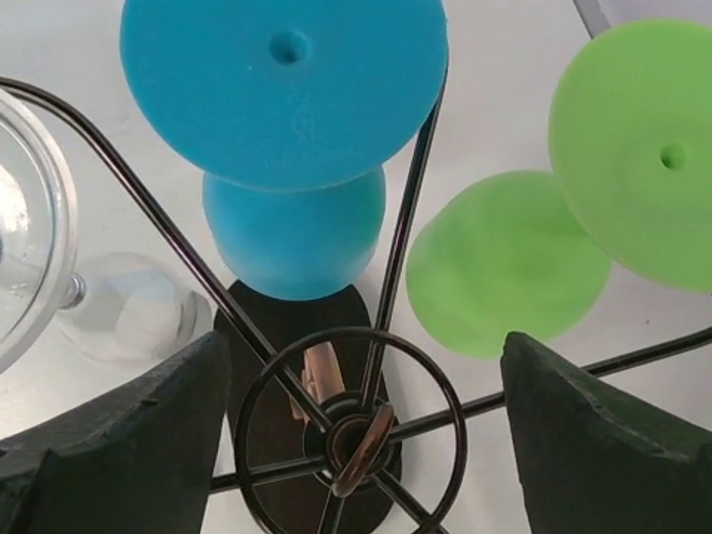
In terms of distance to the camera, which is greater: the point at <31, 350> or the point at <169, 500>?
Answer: the point at <31, 350>
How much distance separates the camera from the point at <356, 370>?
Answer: approximately 44.2 centimetres
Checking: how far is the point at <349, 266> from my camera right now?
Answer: approximately 25.7 centimetres
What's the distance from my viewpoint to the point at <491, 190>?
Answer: approximately 23.5 centimetres
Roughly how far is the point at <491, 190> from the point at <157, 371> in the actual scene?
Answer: approximately 16.2 centimetres
